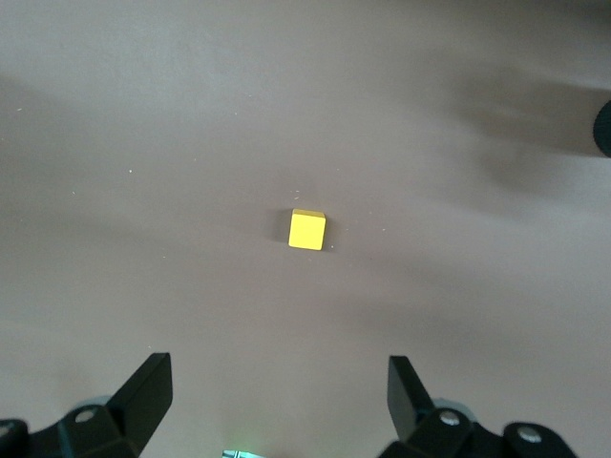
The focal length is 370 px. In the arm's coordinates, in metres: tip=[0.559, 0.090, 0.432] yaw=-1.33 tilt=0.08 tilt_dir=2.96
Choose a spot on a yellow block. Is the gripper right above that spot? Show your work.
Yellow block: pixel (306, 234)
Where the gripper would land: (306, 222)
Offset right in the image ≈ 0.001 m
Offset up in the image ≈ -0.018 m
Image right, in the arm's axes = (cos(yaw), sin(yaw)) = (cos(-1.33), sin(-1.33)) = (0.238, -0.971)
Image up, in the arm's axes = (-sin(yaw), cos(yaw)) = (0.971, 0.238)
Move = offset right × image right + offset up × image up = 0.001 × (0.238, -0.971) + (-0.018) × (0.971, 0.238) = (-0.017, -0.005) m
Goal = tip + move = (0.559, 0.090) + (-0.017, -0.005) = (0.542, 0.085) m
Length of the move = √((-0.017)² + (-0.005)²) = 0.018 m
Lined up (within 0.02 m)? 0.018 < 0.02, so yes
